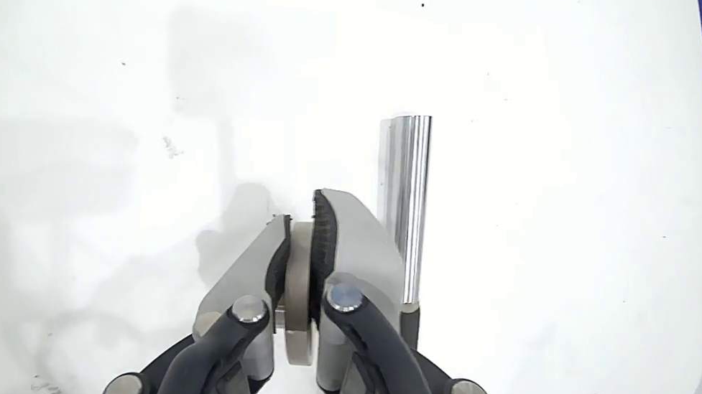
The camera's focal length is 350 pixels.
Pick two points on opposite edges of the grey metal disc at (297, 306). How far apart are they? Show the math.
Actual size ≈ 4.6 cm
Endpoints: (297, 364), (298, 222)
Size in the image = √((298 - 297)² + (364 - 222)²) = 142 px
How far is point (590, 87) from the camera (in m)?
0.173
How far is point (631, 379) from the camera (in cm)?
23.8
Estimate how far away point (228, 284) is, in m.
0.095
